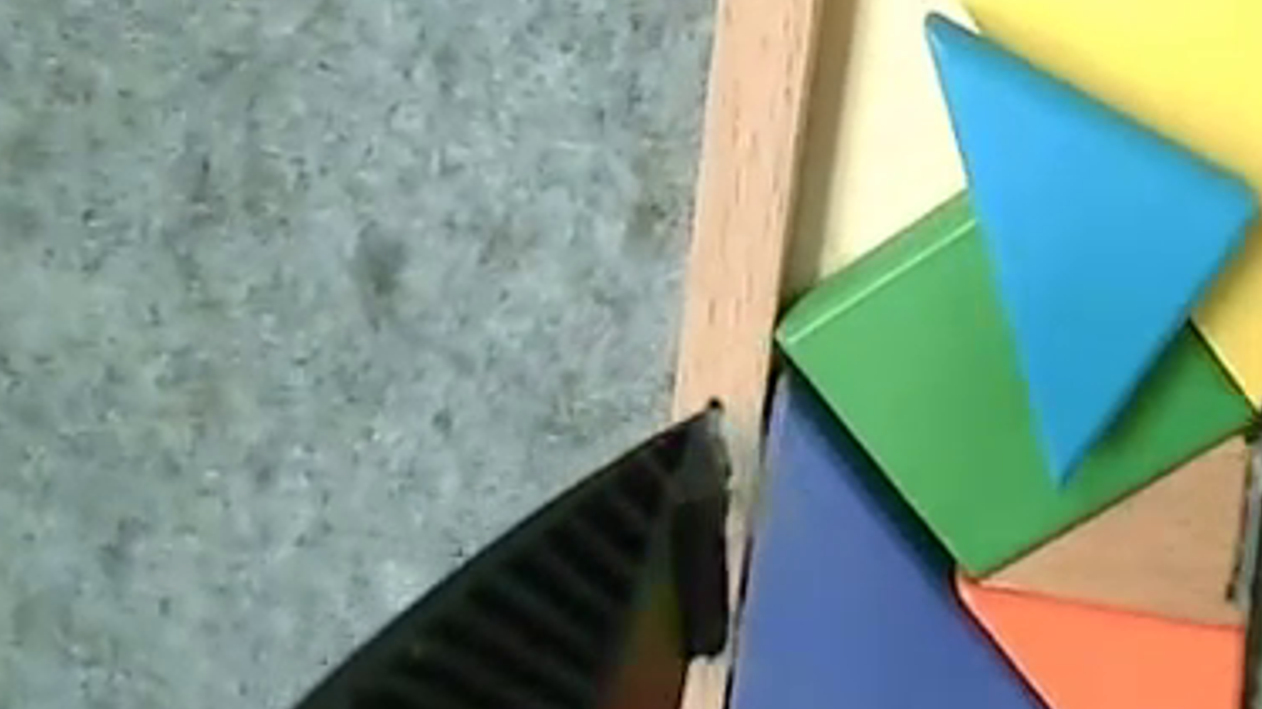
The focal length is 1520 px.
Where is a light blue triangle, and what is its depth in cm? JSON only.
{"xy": [1108, 224], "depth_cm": 14.4}
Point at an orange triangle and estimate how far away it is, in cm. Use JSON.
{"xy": [1145, 687], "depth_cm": 16.6}
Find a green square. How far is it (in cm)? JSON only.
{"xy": [899, 342], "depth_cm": 15.5}
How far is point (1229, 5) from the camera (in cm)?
14.1
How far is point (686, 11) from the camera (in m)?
0.157
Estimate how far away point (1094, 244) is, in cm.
14.5
